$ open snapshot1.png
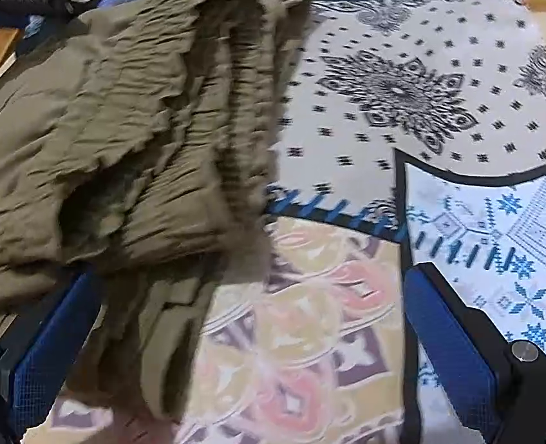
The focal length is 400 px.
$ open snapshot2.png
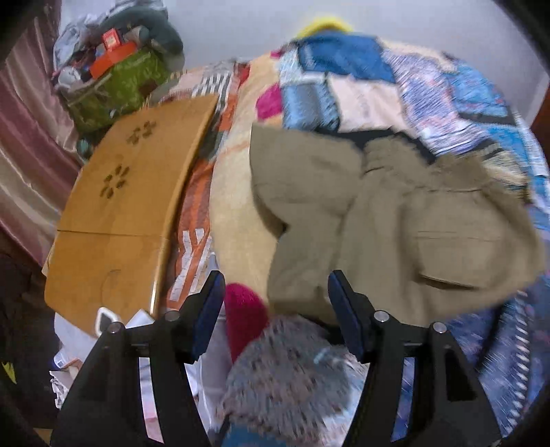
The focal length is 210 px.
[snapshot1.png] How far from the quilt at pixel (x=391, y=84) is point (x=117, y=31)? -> approx. 17.4 cm
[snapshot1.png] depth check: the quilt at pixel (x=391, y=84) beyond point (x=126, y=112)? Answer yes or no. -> yes
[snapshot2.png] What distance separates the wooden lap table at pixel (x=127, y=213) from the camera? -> approx. 26.8 cm
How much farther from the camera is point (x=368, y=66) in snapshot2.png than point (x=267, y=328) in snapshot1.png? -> 18.9 cm
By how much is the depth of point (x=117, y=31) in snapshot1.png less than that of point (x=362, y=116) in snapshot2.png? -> 12.5 cm
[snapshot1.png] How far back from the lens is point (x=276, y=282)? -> approx. 13.8 cm
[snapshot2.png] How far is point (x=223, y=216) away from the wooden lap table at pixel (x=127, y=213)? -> approx. 18.0 cm
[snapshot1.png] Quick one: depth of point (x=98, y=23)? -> approx. 18.3 cm
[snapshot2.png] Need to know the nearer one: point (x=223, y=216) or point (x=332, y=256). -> point (x=332, y=256)
